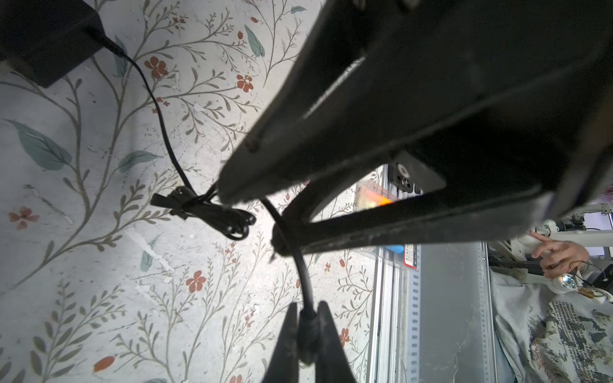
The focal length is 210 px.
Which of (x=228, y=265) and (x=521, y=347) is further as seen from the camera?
(x=521, y=347)

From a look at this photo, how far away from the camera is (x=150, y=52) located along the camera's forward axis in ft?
0.56

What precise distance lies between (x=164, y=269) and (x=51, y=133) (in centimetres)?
10.6

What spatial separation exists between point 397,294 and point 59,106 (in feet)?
1.37

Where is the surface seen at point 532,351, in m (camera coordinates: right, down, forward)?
(0.709, 0.469, 0.672)

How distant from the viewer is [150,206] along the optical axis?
6.22 inches

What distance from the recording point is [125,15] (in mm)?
164

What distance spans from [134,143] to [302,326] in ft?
0.55

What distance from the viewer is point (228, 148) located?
0.662 feet

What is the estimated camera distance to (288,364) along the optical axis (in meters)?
0.06

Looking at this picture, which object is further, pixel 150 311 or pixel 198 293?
pixel 198 293

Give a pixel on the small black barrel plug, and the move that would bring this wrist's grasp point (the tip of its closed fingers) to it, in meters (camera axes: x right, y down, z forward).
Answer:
(306, 331), offset (0.001, -0.006, -0.020)

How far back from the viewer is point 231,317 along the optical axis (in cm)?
18.3

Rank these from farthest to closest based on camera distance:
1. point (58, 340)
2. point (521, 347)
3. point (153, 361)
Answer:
1. point (521, 347)
2. point (153, 361)
3. point (58, 340)

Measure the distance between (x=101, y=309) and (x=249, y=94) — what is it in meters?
0.20

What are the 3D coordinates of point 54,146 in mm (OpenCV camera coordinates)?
(-156, -26, 132)

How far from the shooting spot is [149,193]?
159mm

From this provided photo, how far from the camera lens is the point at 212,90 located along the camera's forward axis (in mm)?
199

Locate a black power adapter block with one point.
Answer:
(43, 40)

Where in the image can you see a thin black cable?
[298, 265]
